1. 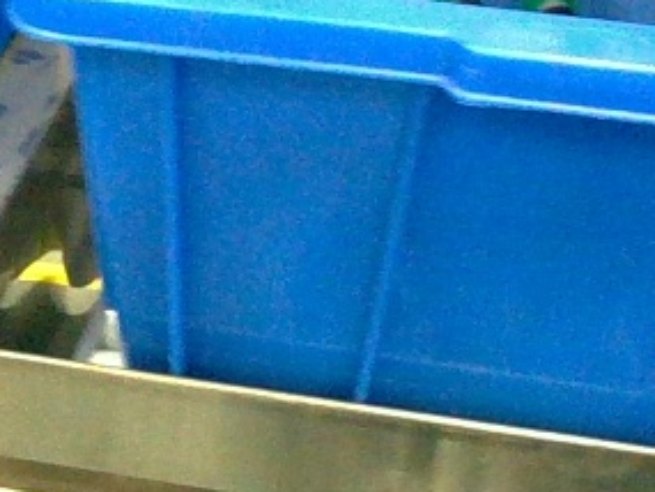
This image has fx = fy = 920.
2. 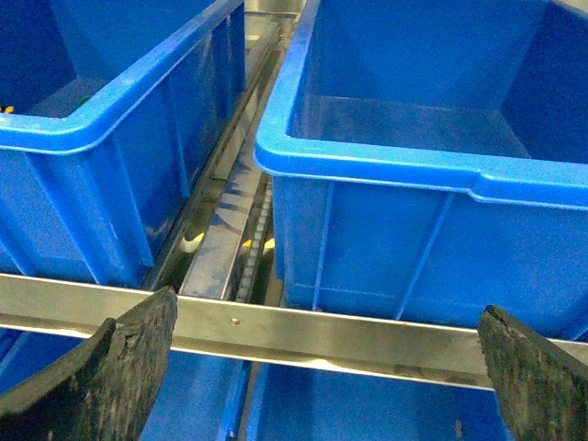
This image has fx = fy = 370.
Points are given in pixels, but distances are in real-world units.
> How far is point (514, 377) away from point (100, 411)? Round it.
0.09 m
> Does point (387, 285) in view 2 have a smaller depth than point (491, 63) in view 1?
no
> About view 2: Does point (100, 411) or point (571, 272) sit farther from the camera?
point (571, 272)
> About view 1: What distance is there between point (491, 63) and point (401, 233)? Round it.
0.07 m
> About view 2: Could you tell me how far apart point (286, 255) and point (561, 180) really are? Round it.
0.16 m
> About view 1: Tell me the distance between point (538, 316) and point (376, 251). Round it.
0.05 m
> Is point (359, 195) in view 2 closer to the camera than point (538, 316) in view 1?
yes
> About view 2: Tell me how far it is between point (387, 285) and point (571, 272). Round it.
0.11 m
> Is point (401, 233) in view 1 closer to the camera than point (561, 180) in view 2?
no
